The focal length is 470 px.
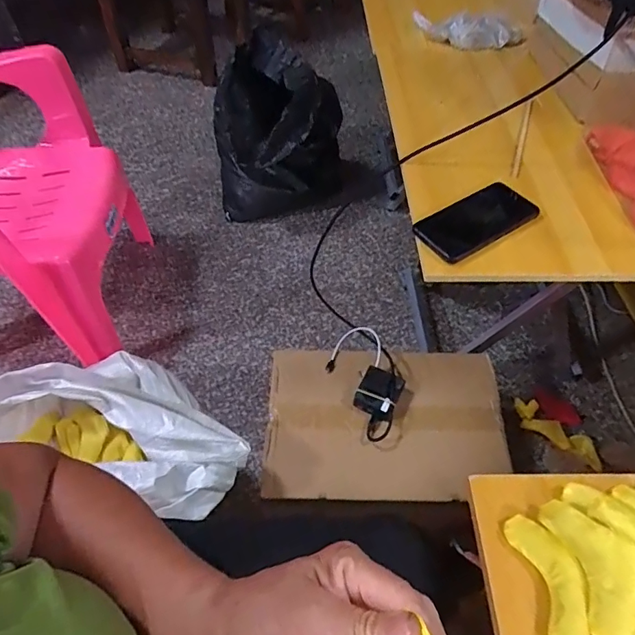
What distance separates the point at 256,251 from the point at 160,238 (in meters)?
0.295

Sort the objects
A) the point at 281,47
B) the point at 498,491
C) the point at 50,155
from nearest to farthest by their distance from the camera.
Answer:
the point at 498,491
the point at 50,155
the point at 281,47

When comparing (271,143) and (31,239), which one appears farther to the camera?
(271,143)

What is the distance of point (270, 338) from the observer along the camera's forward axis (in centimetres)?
115.2

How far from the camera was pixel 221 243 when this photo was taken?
1.335 metres

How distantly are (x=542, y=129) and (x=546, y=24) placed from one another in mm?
286

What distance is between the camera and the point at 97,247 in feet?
3.001

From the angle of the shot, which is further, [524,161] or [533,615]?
[524,161]

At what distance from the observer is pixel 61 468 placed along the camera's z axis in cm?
34.1

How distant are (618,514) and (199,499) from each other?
490 millimetres

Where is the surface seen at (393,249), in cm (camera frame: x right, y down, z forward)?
(21.6, -19.2, 133.3)

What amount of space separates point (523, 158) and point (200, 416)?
62.9cm

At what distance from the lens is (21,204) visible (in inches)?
39.95

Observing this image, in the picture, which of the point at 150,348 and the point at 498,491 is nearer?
the point at 498,491

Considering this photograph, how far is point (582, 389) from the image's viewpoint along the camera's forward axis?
43.24 inches

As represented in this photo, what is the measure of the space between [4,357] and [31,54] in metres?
0.674

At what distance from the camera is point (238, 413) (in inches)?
40.37

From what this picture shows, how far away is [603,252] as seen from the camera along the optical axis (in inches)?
22.90

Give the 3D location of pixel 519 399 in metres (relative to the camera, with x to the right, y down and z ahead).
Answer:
(0.450, 0.182, 1.042)

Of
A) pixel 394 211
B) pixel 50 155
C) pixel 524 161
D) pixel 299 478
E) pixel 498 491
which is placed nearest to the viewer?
pixel 498 491

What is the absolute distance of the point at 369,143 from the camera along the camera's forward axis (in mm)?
1607

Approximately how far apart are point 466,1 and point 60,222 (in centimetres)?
134.1

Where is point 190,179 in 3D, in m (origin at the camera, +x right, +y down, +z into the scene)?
(-0.402, -0.439, 1.485)
